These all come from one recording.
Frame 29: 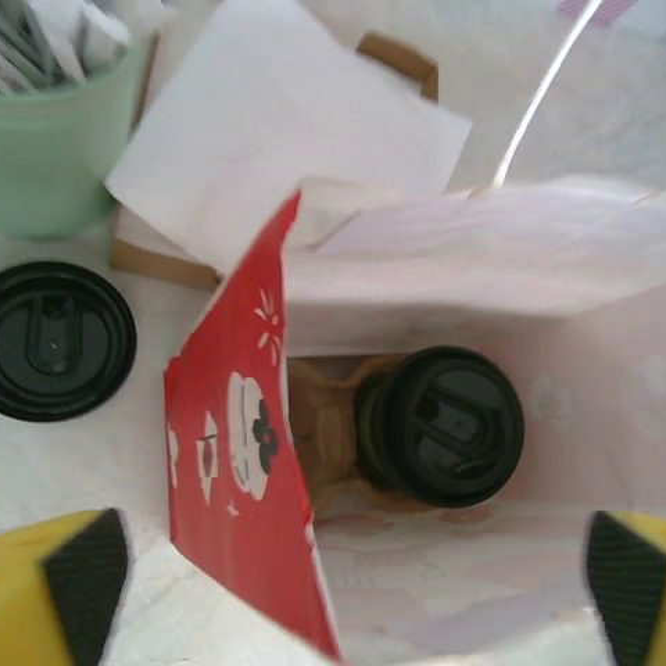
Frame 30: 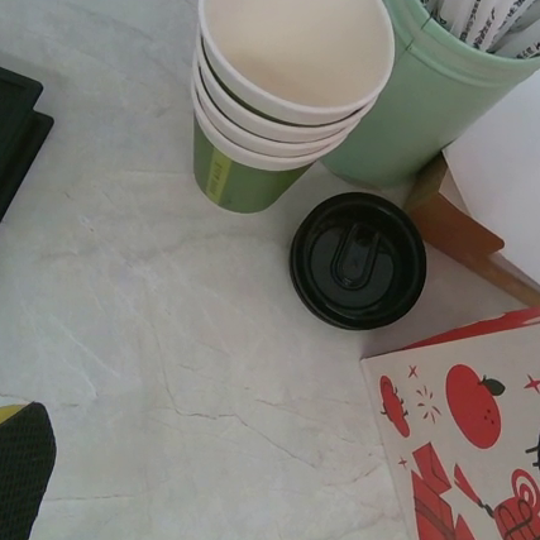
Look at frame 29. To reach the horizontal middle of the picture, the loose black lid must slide right.
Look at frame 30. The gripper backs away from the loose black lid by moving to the left.
